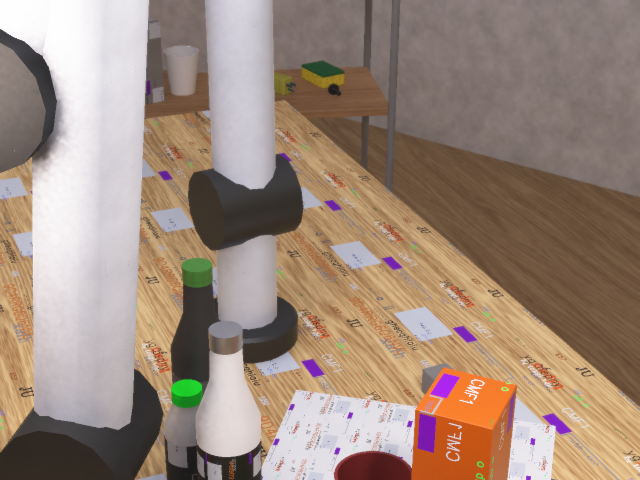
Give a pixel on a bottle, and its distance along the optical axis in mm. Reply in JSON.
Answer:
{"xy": [182, 431], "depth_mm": 1135}

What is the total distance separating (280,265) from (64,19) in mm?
873

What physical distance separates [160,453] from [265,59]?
0.441 meters

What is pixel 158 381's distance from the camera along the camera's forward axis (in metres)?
1.379

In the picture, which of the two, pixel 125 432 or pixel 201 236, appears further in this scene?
pixel 201 236

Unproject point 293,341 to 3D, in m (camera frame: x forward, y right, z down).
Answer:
(1.441, -0.032, 0.124)

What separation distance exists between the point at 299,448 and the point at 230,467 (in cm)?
20.6

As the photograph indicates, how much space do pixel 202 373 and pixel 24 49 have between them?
17.94 inches

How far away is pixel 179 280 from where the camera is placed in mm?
1601

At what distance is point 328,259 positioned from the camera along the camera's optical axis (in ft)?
5.448

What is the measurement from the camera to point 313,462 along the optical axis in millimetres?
1244

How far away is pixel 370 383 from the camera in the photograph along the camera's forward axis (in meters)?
1.380

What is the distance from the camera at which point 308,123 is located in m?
2.139

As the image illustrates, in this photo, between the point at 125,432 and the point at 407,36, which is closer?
the point at 125,432

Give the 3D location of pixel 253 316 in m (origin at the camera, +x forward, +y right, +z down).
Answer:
(1.414, -0.080, 0.092)

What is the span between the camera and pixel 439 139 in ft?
12.463

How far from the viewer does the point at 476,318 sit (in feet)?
4.978

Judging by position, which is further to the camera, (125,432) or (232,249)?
(232,249)
